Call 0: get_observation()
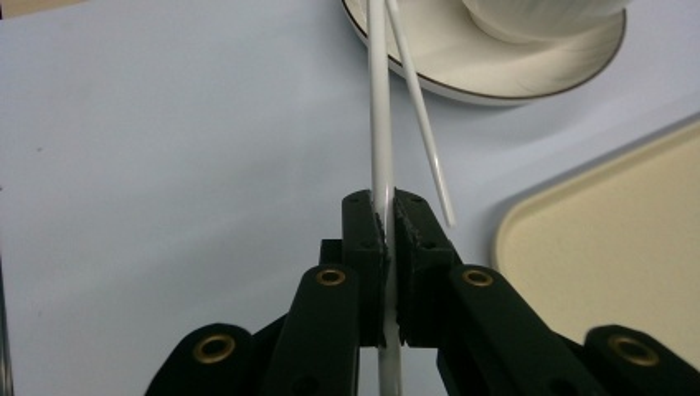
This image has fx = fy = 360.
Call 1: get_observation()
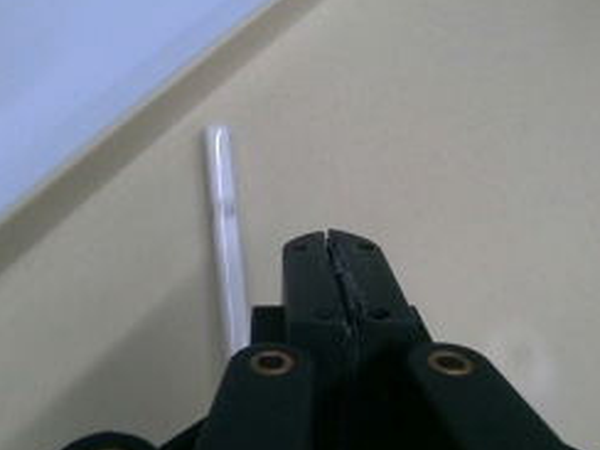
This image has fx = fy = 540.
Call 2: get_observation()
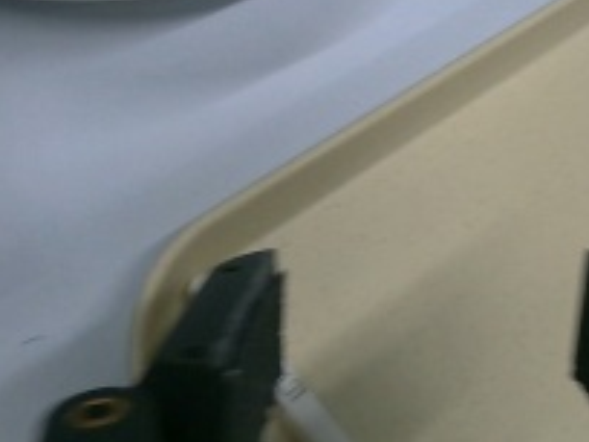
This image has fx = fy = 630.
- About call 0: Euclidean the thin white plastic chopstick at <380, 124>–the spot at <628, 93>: 9.1in
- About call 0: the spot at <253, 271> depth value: 7.2in
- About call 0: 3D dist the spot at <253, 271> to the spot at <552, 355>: 6.1in
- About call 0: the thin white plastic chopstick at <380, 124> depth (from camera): 4.1in
